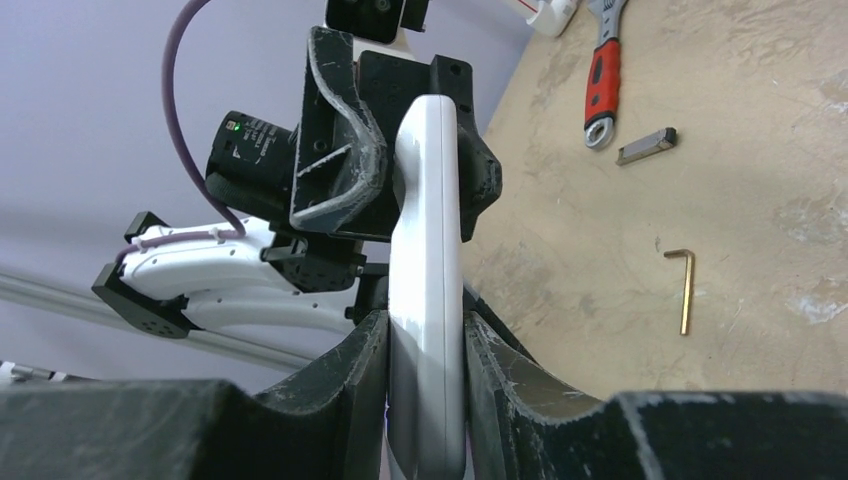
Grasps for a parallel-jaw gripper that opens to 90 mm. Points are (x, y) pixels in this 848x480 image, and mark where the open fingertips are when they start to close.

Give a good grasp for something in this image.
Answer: [[644, 170], [652, 127]]

